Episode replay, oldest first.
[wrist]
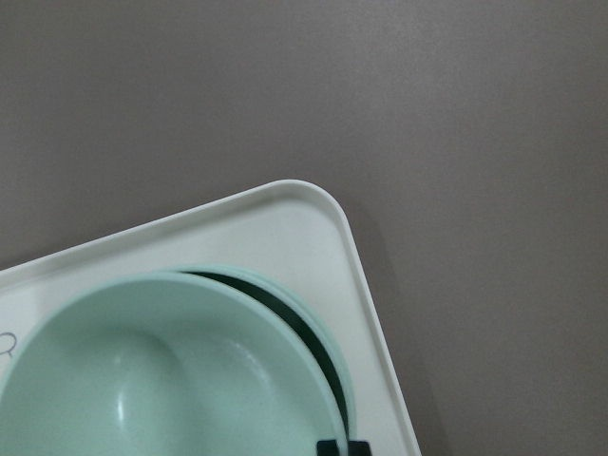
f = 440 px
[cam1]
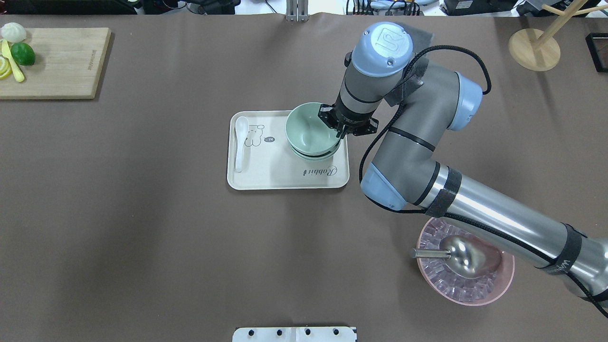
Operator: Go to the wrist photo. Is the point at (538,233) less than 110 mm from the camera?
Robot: No.
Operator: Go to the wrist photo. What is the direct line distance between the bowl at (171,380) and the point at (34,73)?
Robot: 214 mm.
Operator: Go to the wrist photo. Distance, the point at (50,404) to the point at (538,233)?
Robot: 254 mm.
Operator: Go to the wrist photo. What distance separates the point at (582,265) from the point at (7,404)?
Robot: 282 mm.
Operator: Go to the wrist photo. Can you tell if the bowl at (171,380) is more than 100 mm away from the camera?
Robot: Yes.
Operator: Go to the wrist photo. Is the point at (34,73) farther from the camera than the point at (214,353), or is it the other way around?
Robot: The point at (34,73).
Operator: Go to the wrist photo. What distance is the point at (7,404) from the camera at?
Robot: 178 mm.
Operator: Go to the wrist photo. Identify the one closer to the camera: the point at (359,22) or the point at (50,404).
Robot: The point at (50,404).
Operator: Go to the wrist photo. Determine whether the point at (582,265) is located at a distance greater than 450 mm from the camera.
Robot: No.
